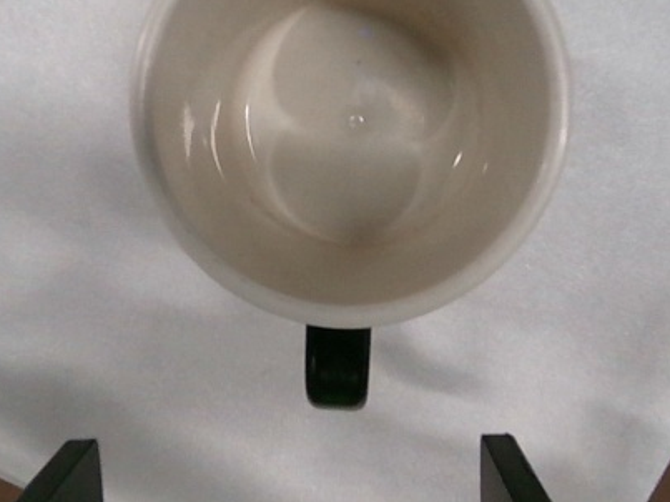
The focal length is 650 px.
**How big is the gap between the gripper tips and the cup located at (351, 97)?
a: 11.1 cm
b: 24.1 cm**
a

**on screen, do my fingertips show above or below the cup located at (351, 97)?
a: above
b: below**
b

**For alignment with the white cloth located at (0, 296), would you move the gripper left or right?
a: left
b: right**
a

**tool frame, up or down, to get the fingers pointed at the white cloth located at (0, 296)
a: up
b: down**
a

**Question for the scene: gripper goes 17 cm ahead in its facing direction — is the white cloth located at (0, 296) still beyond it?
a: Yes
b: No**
b

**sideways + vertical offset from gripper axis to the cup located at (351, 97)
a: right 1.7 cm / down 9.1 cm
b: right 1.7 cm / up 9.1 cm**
b

